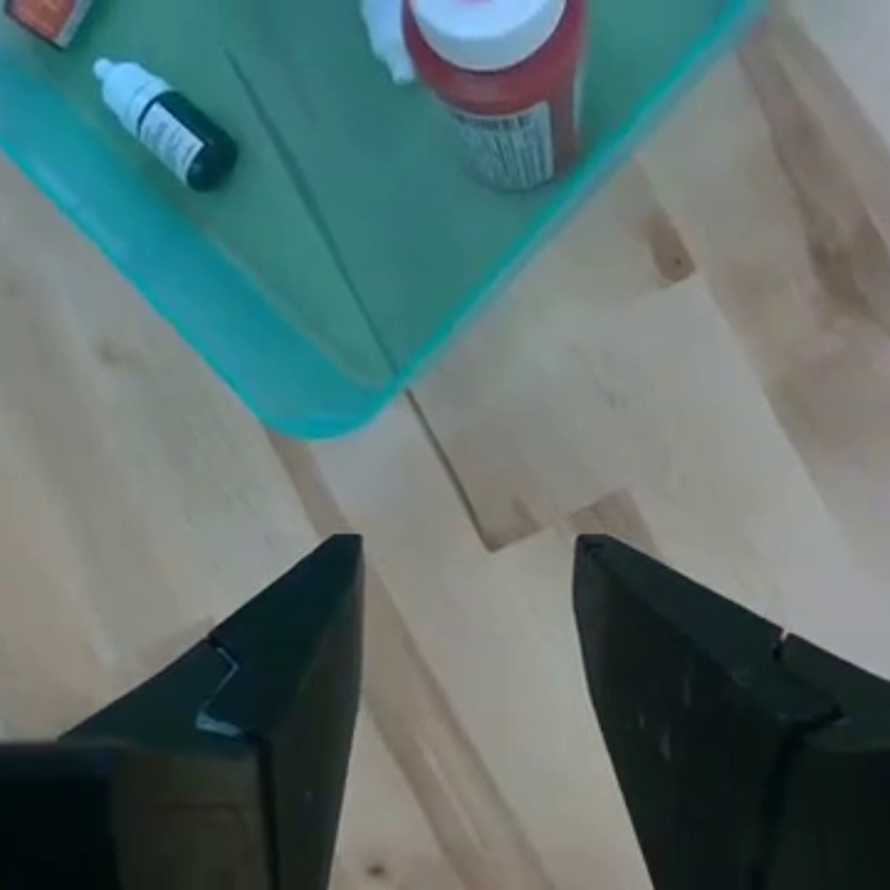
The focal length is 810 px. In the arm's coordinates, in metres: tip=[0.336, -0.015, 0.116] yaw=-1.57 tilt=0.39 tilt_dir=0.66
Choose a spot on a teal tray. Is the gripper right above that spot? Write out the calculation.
Teal tray: pixel (342, 394)
Going straight down, the gripper lands at: (556, 485)
Gap right in the picture ≈ -0.062 m
Gap up in the picture ≈ 0.026 m
Picture right, in the arm's axes = (cos(yaw), sin(yaw)) = (cos(-1.57), sin(-1.57)) = (0.001, -1.000)
Picture up, in the arm's axes = (-sin(yaw), cos(yaw)) = (1.000, 0.001)
Move = gap right × picture right + gap up × picture up = -0.062 × (0.001, -1.000) + 0.026 × (1.000, 0.001) = (0.026, 0.062) m
New position = tip + move = (0.336, -0.015) + (0.026, 0.062) = (0.362, 0.047) m
Length of the move = √(0.026² + 0.062²) = 0.067 m
Lined up (within 0.02 m)? 0.067 ≥ 0.02, so no
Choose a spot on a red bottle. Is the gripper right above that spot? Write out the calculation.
Red bottle: pixel (493, 72)
Going straight down, the gripper lands at: (556, 485)
Gap right in the picture ≈ -0.006 m
Gap up in the picture ≈ 0.083 m
Picture right, in the arm's axes = (cos(yaw), sin(yaw)) = (cos(-1.57), sin(-1.57)) = (0.001, -1.000)
Picture up, in the arm's axes = (-sin(yaw), cos(yaw)) = (1.000, 0.001)
Move = gap right × picture right + gap up × picture up = -0.006 × (0.001, -1.000) + 0.083 × (1.000, 0.001) = (0.083, 0.006) m
New position = tip + move = (0.336, -0.015) + (0.083, 0.006) = (0.419, -0.009) m
Length of the move = √(0.083² + 0.006²) = 0.083 m
Lined up (within 0.02 m)? 0.083 ≥ 0.02, so no
